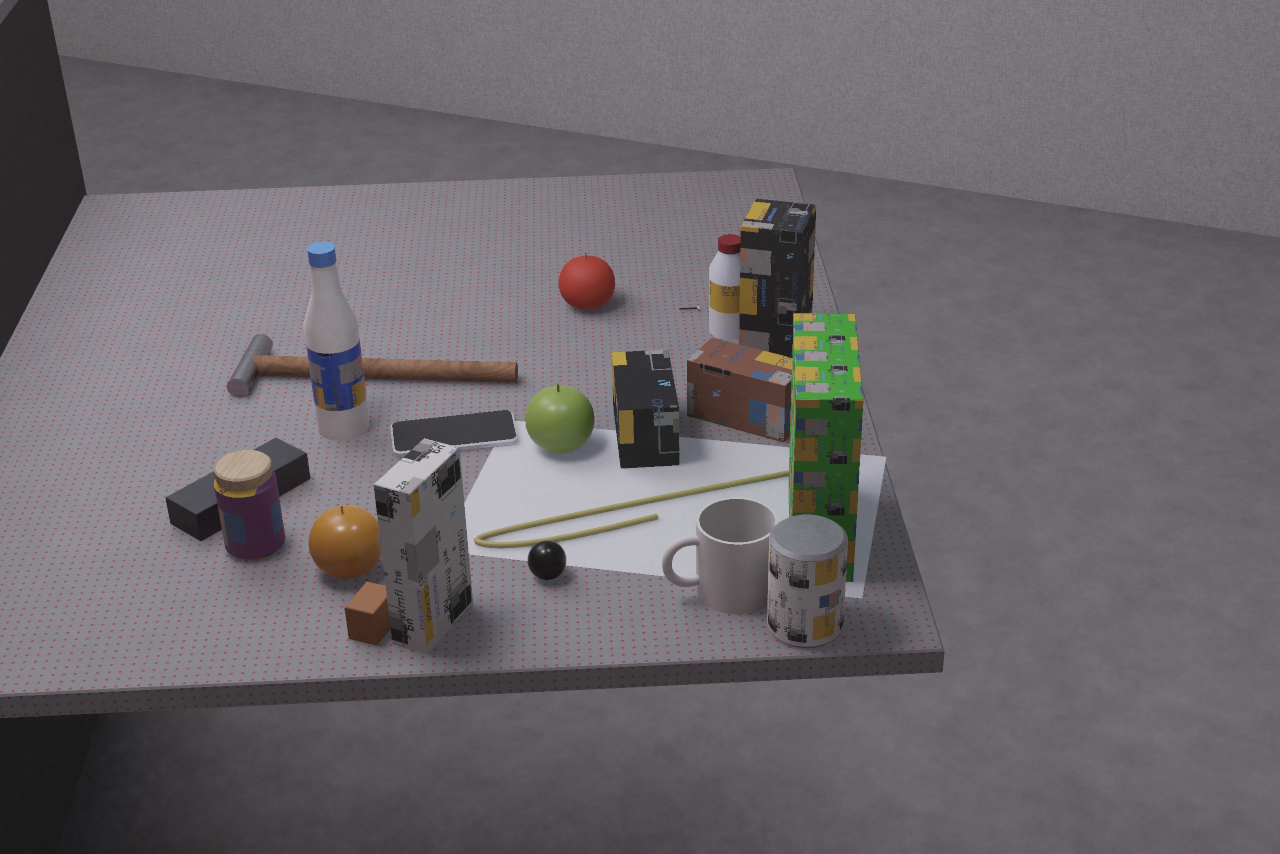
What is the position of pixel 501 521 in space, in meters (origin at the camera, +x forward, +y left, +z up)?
(1.874, 0.148, -0.101)

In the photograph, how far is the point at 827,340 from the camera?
1.755 metres

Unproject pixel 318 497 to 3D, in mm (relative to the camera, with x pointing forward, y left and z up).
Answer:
(1920, 351, -77)

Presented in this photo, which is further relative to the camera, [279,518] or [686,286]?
[686,286]

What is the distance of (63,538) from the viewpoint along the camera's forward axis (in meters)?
1.864

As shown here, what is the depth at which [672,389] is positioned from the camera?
1.949 metres

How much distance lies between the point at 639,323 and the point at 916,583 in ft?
2.036

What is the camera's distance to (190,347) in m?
2.211

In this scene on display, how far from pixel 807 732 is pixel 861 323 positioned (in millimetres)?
1225

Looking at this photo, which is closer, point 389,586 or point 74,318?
point 389,586

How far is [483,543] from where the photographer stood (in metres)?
1.831

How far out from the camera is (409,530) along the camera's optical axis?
5.290 feet

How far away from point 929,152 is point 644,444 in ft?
7.552

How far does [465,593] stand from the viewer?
1.732m

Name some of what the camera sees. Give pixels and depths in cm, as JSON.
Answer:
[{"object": "box", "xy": [645, 409], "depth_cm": 191.7}, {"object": "jar", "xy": [249, 504], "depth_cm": 178.1}]

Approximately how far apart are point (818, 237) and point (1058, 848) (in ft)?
6.040

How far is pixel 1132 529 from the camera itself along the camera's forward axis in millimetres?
2911

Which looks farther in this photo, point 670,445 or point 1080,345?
point 1080,345
